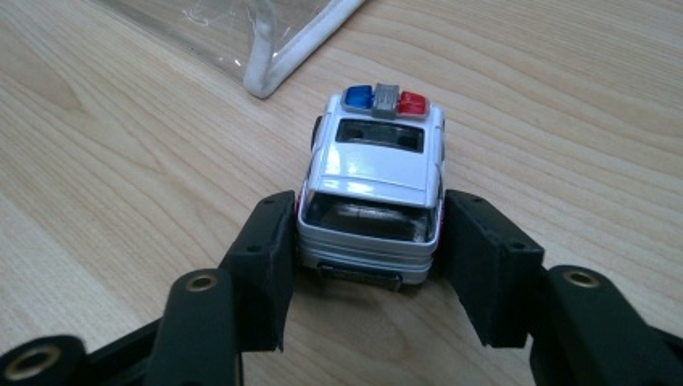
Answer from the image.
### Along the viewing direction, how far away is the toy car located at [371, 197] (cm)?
7.9 cm.

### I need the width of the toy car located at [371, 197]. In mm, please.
About 31 mm.

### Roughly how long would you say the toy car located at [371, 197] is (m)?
Estimated 0.052 m.

